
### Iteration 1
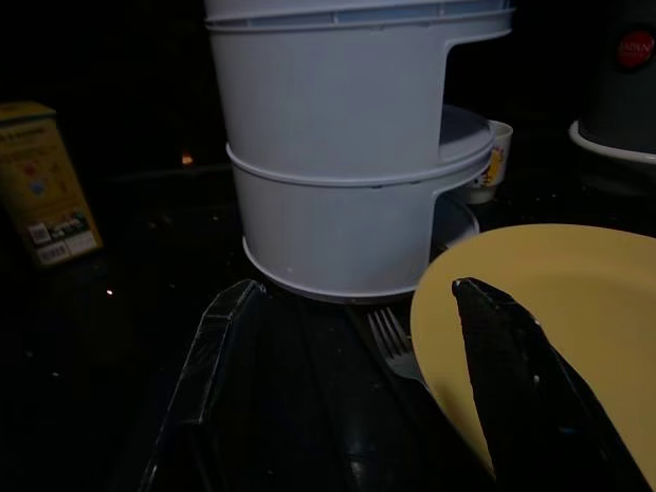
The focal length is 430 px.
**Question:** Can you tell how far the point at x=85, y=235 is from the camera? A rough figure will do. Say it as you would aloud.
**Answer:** Forty-four centimetres.

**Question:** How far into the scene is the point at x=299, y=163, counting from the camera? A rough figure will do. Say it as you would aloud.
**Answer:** Thirty centimetres.

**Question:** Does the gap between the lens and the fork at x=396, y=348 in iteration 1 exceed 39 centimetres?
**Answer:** No.


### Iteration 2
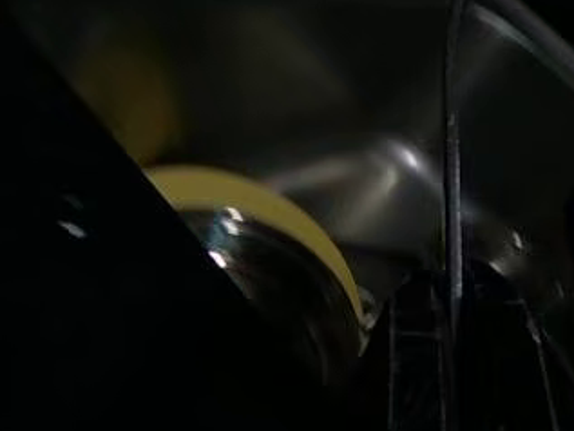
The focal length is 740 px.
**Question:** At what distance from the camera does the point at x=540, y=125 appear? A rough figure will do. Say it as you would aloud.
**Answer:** Sixty-three centimetres.

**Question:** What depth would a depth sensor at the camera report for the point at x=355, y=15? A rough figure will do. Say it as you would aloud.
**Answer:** Fifty-three centimetres.

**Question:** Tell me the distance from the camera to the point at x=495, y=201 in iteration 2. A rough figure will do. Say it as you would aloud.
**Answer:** Sixty-seven centimetres.

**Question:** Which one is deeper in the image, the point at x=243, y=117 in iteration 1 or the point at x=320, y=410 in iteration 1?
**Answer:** The point at x=243, y=117 in iteration 1.

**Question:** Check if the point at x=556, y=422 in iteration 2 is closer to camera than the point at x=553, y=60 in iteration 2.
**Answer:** Yes.

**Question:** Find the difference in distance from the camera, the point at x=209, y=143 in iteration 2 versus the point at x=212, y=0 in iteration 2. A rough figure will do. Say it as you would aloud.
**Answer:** Ten centimetres.

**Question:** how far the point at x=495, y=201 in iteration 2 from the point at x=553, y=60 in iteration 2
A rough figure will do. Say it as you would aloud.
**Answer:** Fourteen centimetres.

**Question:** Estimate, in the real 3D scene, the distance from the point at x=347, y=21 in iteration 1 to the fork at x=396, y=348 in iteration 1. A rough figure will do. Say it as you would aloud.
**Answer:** Twenty-one centimetres.

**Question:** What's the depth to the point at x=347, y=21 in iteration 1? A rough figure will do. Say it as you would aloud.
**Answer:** Twenty-five centimetres.

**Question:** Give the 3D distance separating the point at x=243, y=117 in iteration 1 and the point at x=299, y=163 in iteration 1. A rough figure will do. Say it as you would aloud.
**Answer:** Five centimetres.

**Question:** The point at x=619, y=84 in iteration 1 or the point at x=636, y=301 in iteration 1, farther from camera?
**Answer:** The point at x=619, y=84 in iteration 1.

